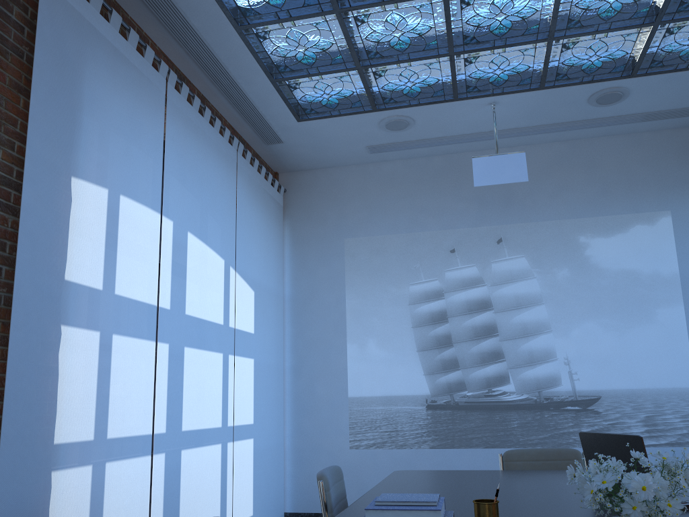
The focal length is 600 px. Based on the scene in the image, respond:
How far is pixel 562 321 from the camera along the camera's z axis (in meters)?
6.19

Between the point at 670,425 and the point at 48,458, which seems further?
the point at 670,425

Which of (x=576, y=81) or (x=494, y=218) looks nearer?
(x=576, y=81)

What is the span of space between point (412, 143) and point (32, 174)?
4.24 metres

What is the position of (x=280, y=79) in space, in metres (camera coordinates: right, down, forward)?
(-0.55, -1.76, 5.17)

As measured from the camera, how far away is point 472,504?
2498 millimetres

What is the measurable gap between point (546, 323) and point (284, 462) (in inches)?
126

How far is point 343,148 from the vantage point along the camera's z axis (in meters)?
6.59

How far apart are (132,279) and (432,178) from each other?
394 centimetres

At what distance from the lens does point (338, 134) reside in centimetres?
624

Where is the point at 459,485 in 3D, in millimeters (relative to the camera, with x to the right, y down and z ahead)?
(593, 1044, 3062)

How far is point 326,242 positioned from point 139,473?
373cm

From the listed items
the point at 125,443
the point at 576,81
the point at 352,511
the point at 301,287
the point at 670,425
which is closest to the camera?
the point at 352,511

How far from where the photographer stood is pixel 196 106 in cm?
498

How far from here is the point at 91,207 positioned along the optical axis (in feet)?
11.6

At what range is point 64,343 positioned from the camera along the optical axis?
322 centimetres

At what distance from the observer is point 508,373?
622cm

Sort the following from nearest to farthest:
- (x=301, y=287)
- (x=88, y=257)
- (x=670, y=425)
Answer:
1. (x=88, y=257)
2. (x=670, y=425)
3. (x=301, y=287)

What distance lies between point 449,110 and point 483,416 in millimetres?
3112

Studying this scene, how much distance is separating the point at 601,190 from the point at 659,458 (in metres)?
5.55

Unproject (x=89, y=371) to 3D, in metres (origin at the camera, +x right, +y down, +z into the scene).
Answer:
(-1.46, 0.51, 3.41)

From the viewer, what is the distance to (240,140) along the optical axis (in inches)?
244

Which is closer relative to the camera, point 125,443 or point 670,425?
point 125,443
